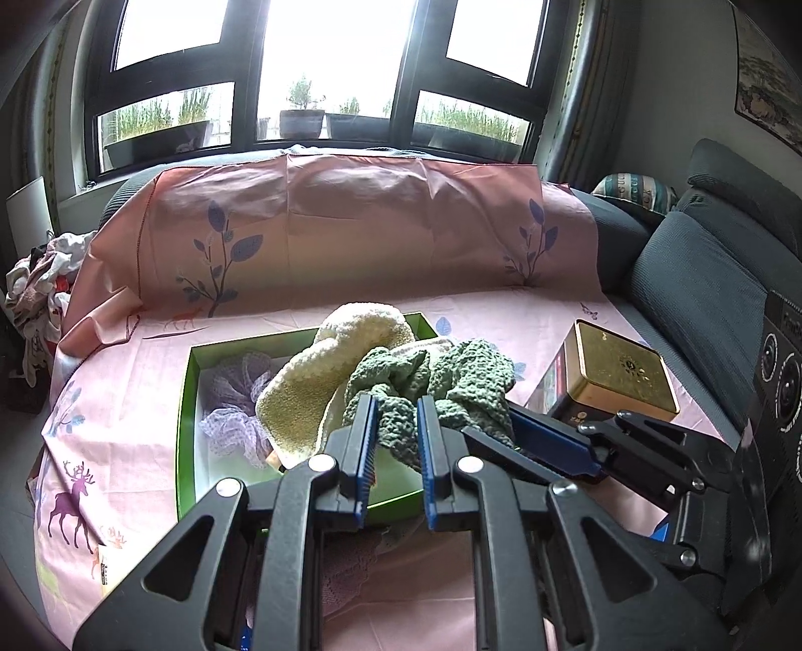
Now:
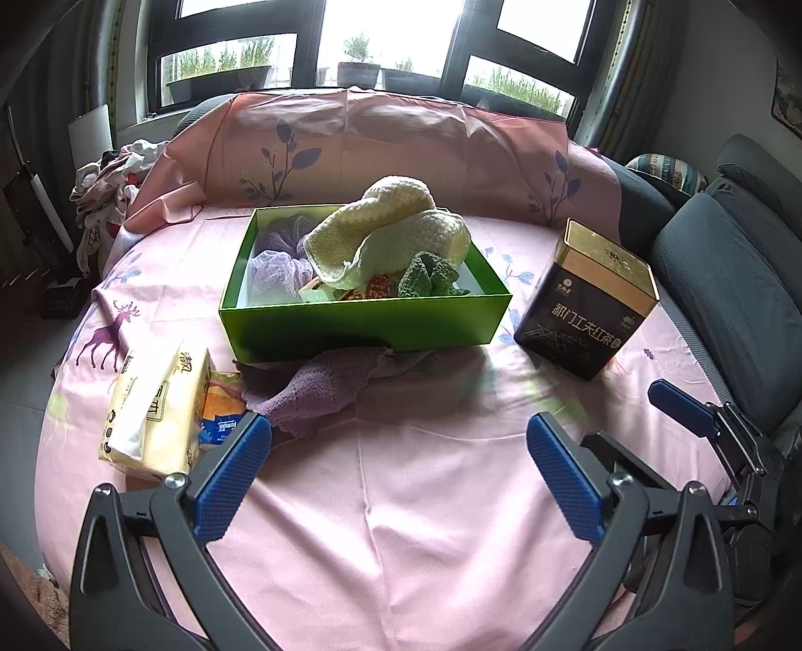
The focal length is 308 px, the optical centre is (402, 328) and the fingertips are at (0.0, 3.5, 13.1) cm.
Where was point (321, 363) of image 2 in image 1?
[314, 578]
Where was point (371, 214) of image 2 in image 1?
[332, 363]
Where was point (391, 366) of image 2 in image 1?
[390, 543]
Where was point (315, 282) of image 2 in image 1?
[279, 461]
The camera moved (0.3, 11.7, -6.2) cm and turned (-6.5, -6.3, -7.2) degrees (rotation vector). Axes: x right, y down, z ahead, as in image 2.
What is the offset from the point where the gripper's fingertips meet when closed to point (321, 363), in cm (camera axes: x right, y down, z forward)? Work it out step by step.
In image 1: (314, 578)
Lens distortion: too large to triangulate
Depth ≈ 24.4 cm
Right of the camera ≈ -6.6 cm
Down from the camera ≈ 2.9 cm
Offset = (right, down, depth) - fingertips = (-6.6, 2.9, 24.4) - (0.0, 3.5, 13.1) = (-6.6, -0.6, 11.3) cm
Between the fingers? no
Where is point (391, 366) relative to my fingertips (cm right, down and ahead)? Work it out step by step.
In image 1: (390, 543)
Lens distortion: too large to triangulate
Depth ≈ 29.7 cm
Right of the camera = (x - centre x) · depth / focal length = (391 - 402) · 29.7 / 308 = -1.1 cm
Down from the camera = (y - centre y) · depth / focal length = (366 - 328) · 29.7 / 308 = 3.7 cm
Offset = (right, down, depth) - fingertips = (-1.1, 3.7, 29.7) - (0.0, 3.5, 13.1) = (-1.1, 0.2, 16.6) cm
Between the fingers? no
